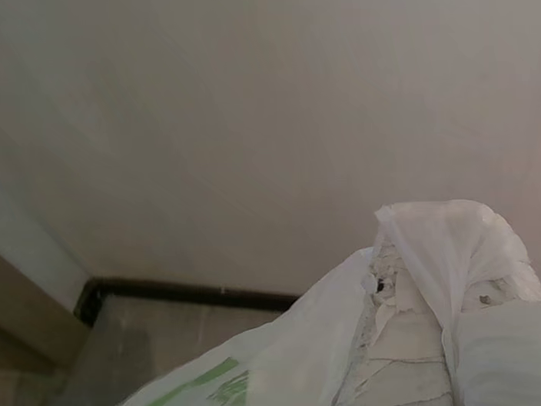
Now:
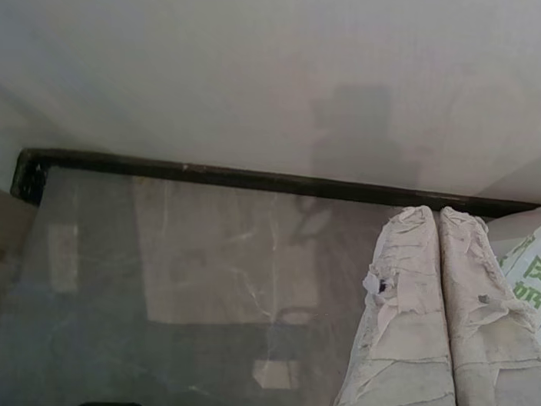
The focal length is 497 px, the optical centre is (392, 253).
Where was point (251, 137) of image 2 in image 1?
[283, 259]
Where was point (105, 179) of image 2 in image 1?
[152, 305]
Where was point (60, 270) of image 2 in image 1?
[101, 382]
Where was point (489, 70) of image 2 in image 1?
[466, 189]
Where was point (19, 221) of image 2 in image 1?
[75, 338]
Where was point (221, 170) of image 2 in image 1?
[253, 294]
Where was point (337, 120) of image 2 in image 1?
[354, 238]
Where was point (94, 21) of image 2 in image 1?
[186, 164]
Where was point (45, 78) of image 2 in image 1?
[133, 211]
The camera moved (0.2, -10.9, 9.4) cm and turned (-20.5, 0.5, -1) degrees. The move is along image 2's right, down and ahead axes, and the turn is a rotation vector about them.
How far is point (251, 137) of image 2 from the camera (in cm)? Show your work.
In image 1: (283, 259)
Lens distortion: small
Without the rotation = (283, 259) rotated by (20.5, -0.5, 1) degrees = (273, 72)
Parallax in y = 72 - 137 = -65 px
Pixels from centre = 72 - 253 = -181 px
Depth = (focal length * move down - pixels from centre * move ahead) / parallax = (497 * (-10.9) - (-181) * 9.4) / (-65) = (-5417.3 - (-1701.4)) / (-65) = -3715.9 / (-65) = 57.2 cm
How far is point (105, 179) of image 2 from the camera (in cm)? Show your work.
In image 1: (152, 305)
Lens distortion: small
Without the rotation = (152, 305) rotated by (20.5, -0.5, 1) degrees = (140, 120)
Parallax in y = 120 - 179 = -59 px
Pixels from centre = 120 - 253 = -133 px
Depth = (focal length * move down - pixels from centre * move ahead) / parallax = (497 * (-10.9) - (-133) * 9.4) / (-59) = (-5417.3 - (-1250.2)) / (-59) = -4167.1 / (-59) = 70.6 cm
